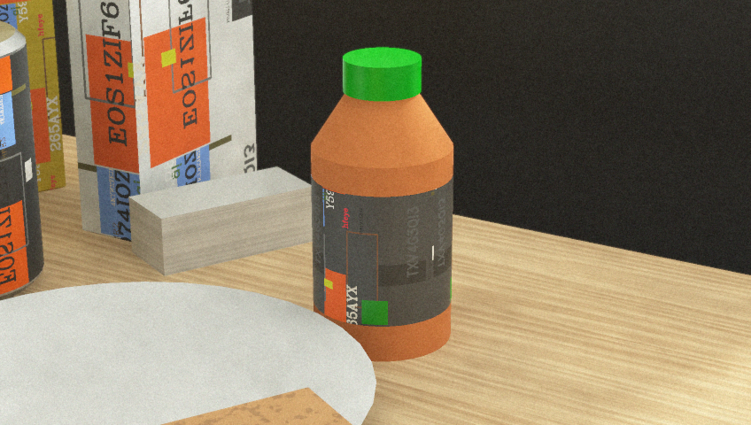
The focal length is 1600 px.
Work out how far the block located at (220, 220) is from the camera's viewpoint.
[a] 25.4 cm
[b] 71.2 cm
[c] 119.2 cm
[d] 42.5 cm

[b] 71.2 cm

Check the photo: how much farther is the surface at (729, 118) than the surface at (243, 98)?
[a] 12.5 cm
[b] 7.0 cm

[a] 12.5 cm

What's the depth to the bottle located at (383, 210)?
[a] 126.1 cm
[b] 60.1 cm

[b] 60.1 cm

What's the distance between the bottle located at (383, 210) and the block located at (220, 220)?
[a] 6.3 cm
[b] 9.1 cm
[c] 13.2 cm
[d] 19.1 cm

[c] 13.2 cm

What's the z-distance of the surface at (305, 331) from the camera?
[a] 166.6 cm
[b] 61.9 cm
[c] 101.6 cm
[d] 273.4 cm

[b] 61.9 cm

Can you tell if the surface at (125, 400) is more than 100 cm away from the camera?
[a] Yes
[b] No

[b] No

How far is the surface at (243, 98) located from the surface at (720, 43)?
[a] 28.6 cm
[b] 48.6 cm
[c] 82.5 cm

[a] 28.6 cm

